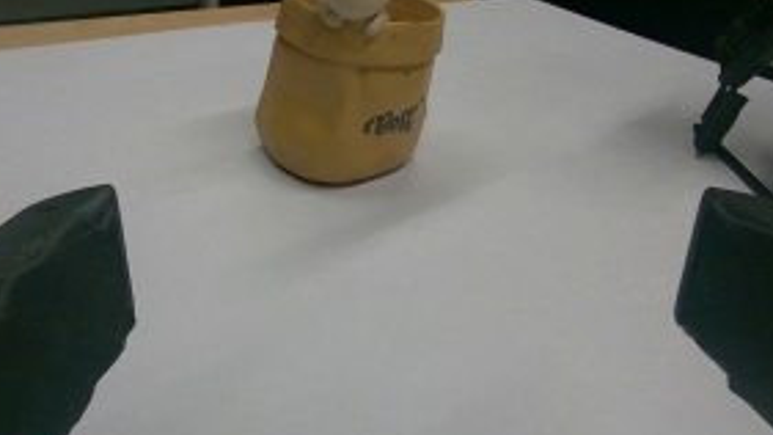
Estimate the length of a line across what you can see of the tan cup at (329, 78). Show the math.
True size ≈ 7.3 cm
Edge pixels: (272, 66), (425, 100)
Apparent size = √((425 - 272)² + (100 - 66)²) = 157 px
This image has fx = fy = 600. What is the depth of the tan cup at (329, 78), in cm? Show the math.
Depth = focal length · true size / apparent size = 600 · 7.3 / 157 = 27.9 cm
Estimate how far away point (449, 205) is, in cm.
28.9
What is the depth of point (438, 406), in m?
0.189
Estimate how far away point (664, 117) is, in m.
0.434
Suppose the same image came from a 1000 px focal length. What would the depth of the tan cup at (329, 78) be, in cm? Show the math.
Depth = focal length · true size / apparent size = 1000 · 7.3 / 157 = 46.5 cm
